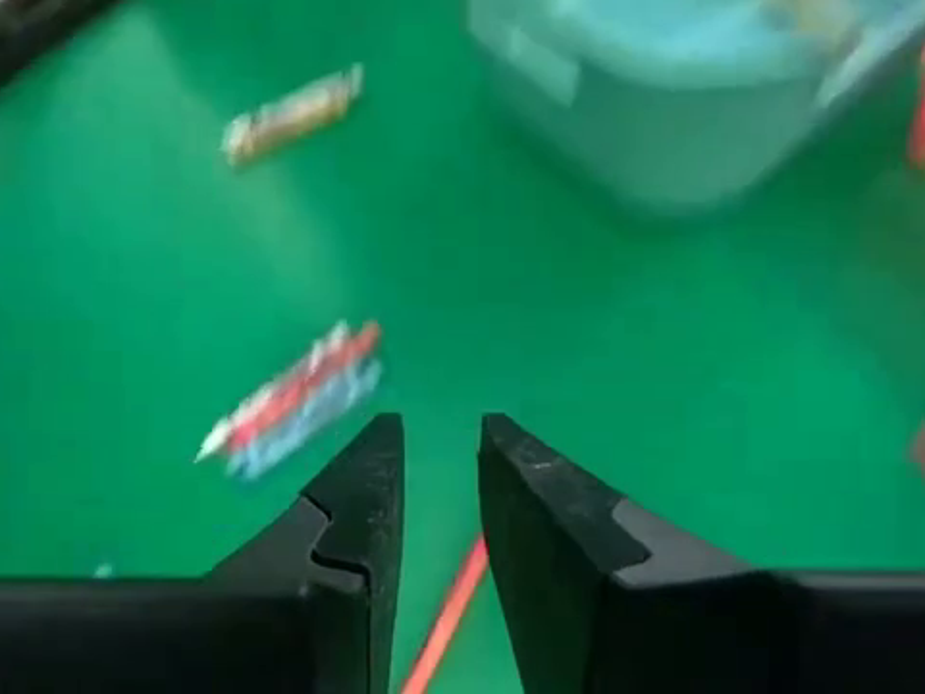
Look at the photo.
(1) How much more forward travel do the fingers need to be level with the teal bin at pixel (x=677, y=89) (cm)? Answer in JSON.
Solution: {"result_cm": 10.5}
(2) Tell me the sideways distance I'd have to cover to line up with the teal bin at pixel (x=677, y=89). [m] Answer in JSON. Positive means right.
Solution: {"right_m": 0.074}
